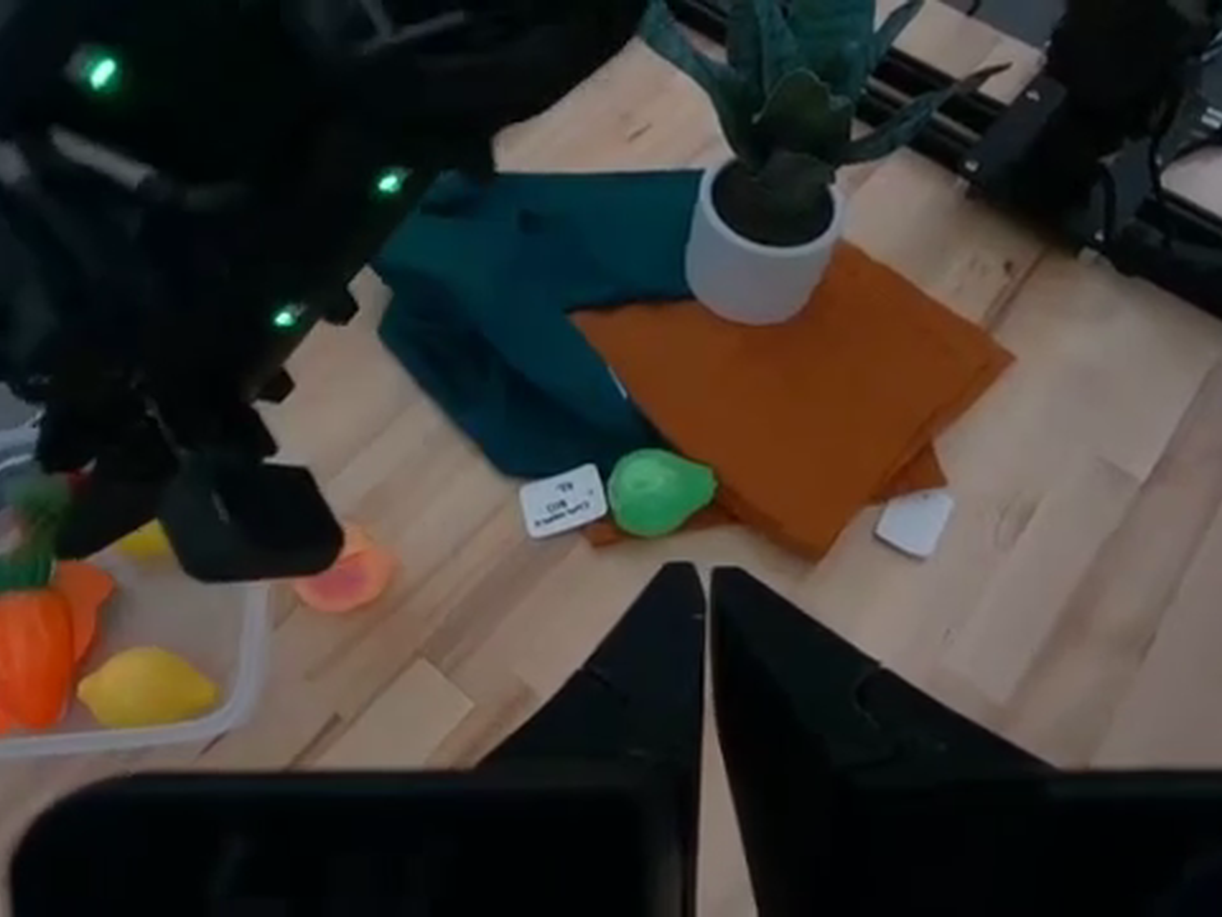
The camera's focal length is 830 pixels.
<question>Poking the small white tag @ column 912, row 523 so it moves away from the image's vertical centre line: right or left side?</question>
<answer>left</answer>
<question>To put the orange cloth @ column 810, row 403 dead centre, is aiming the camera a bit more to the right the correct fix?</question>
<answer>yes</answer>
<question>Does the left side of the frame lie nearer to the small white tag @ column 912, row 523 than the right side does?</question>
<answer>no</answer>
